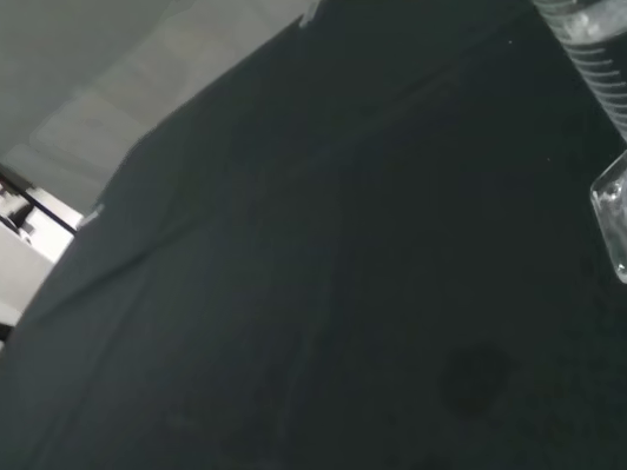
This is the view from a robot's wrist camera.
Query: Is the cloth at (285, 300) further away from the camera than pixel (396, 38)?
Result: No.
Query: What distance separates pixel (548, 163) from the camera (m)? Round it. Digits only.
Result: 0.32
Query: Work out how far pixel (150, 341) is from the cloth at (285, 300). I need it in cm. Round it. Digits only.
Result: 14
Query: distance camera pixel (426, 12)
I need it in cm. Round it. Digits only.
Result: 54
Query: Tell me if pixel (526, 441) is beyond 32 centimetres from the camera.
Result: No.
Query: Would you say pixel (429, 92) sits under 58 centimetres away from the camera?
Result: Yes.
